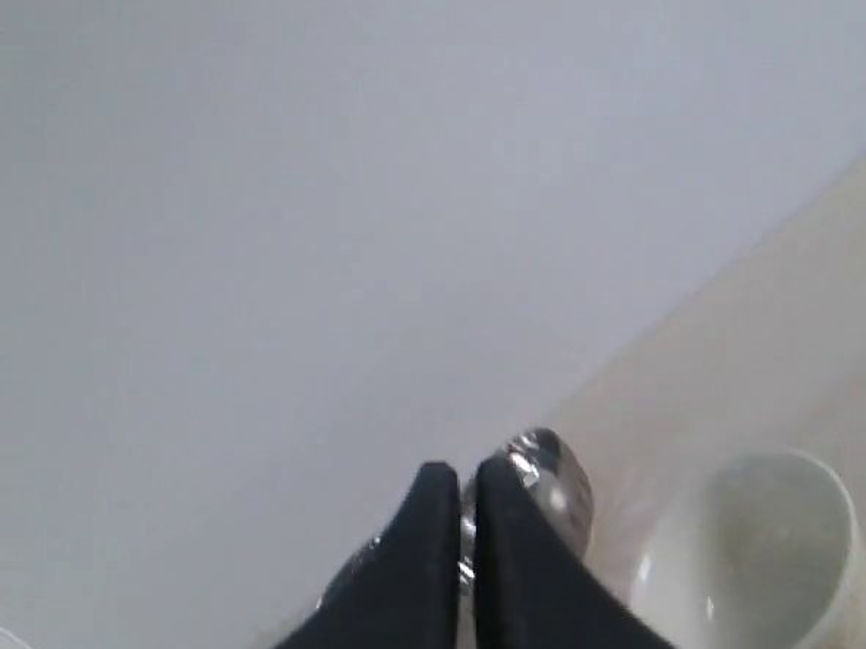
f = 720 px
Prompt: What is the distance that the fingertips are from the white bowl seen at <762, 561>? Answer in a sentence.
Response: Measured from the fingertips, the white bowl seen at <762, 561> is 34.7 centimetres away.

Prompt: how far ahead of the gripper tips is the steel bowl seen at <556, 490> along its axis
Answer in a sentence.
Response: Along where the gripper points, the separation between its tips and the steel bowl seen at <556, 490> is 33.6 centimetres.

Prompt: Must the end effector translate rightward to align with the steel bowl seen at <556, 490>?
Response: Yes

